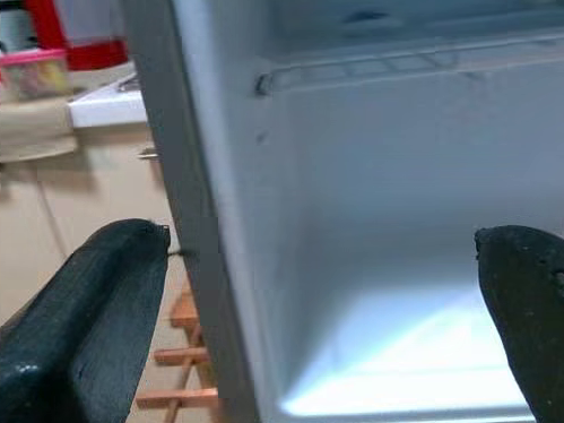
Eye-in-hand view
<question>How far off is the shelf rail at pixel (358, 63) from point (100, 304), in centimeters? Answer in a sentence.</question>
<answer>The vector from point (100, 304) to the shelf rail at pixel (358, 63) has a length of 30.2 cm.</answer>
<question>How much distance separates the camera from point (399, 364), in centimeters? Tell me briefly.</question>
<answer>The range from the camera to point (399, 364) is 33.3 cm.</answer>
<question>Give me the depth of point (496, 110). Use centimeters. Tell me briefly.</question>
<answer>The z-distance from the camera to point (496, 110) is 37.1 cm.</answer>
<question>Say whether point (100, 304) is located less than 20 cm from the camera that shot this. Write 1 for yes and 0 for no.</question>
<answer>1</answer>
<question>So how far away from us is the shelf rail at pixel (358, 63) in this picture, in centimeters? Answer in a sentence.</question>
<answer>The z-distance from the camera to the shelf rail at pixel (358, 63) is 33.3 cm.</answer>
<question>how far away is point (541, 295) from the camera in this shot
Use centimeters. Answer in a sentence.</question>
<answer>In this image, the depth of point (541, 295) is roughly 7.6 cm.</answer>
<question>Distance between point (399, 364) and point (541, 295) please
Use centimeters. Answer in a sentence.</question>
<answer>Point (541, 295) lies at a distance from point (399, 364) of about 27.8 cm.</answer>
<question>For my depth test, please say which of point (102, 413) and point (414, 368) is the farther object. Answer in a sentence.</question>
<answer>In terms of distance to the camera, between point (102, 413) and point (414, 368) the larger belongs to point (414, 368).</answer>
